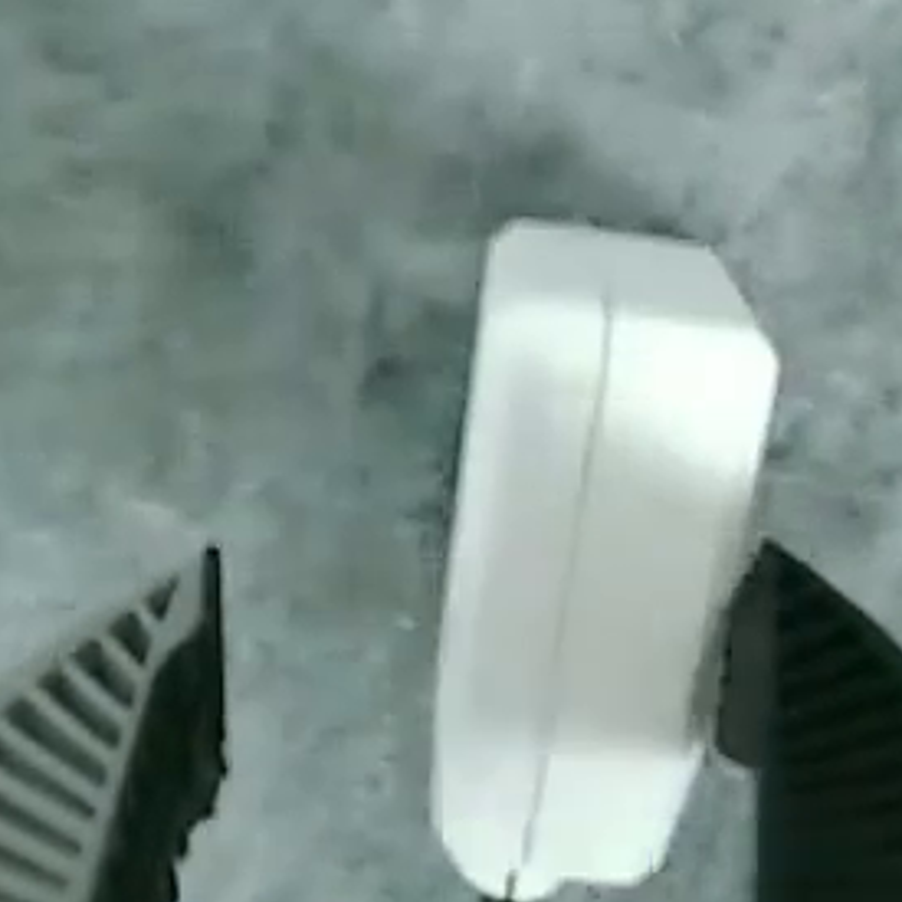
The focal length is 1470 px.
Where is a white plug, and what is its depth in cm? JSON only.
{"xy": [621, 362], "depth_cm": 11.4}
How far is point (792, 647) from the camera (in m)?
0.109
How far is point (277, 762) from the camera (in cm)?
15.2
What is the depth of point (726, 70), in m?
0.126
